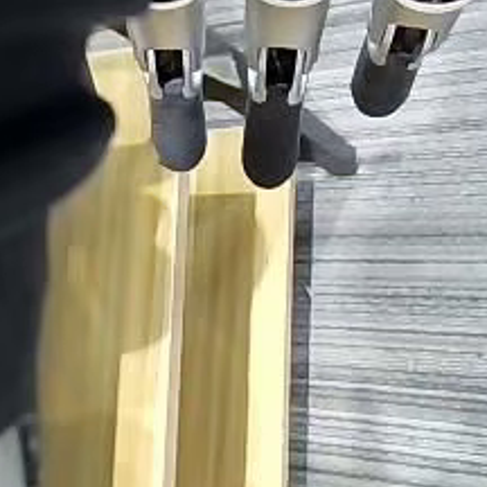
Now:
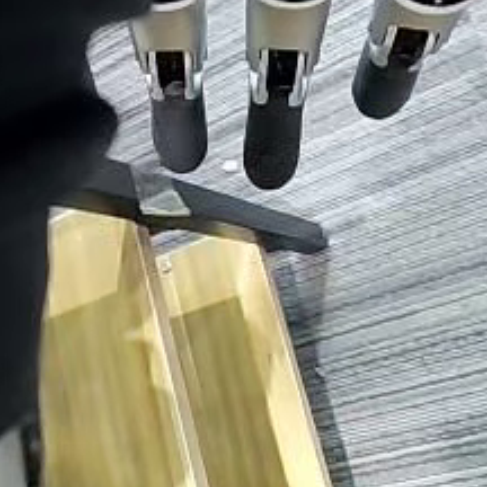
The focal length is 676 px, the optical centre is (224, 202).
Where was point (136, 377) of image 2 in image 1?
[141, 233]
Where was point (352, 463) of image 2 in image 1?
[312, 383]
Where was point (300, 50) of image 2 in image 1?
on the gripper
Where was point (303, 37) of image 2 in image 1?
on the gripper
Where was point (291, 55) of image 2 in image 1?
on the gripper
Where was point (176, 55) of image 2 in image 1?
on the gripper
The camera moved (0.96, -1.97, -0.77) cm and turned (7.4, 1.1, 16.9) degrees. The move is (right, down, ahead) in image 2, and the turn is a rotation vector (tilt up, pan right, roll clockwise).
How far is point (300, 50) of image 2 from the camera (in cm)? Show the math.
In image 1: it moves with the camera, so can't triangulate
Estimated depth ≈ 15.7 cm
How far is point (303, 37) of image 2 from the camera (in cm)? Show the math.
In image 1: it moves with the camera, so can't triangulate
Estimated depth ≈ 15.0 cm
